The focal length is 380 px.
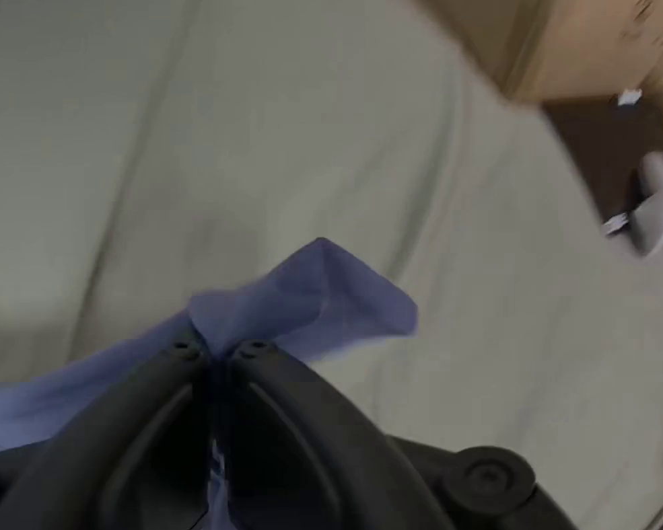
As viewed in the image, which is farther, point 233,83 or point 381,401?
point 233,83

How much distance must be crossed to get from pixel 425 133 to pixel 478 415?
0.246 m

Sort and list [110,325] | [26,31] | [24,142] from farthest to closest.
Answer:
[26,31]
[24,142]
[110,325]

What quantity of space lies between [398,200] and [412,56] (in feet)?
0.638

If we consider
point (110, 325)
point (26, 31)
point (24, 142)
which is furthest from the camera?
point (26, 31)

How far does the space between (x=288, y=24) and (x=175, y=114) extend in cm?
18.9

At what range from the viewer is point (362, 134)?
34.0 cm

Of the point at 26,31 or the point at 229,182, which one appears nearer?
the point at 229,182

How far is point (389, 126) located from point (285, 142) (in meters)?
0.101

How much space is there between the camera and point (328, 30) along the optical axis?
1.290 ft

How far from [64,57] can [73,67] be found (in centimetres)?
3.4

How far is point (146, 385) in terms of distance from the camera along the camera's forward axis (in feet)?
0.250

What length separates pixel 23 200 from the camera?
276mm

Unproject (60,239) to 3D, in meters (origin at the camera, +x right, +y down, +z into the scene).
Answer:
(-0.227, -0.012, 0.269)

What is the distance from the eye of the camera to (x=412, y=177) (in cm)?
32.9

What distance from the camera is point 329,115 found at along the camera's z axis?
0.344m

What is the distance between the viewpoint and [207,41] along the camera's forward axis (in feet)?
1.220

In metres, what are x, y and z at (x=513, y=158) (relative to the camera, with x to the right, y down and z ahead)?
(0.184, -0.091, 0.349)

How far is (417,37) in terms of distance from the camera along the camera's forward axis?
1.323 ft

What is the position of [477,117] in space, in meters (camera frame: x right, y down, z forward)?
(0.158, -0.138, 0.363)

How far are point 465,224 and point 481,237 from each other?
18mm

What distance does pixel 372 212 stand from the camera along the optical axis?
0.312 meters

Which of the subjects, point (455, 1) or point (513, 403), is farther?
point (455, 1)
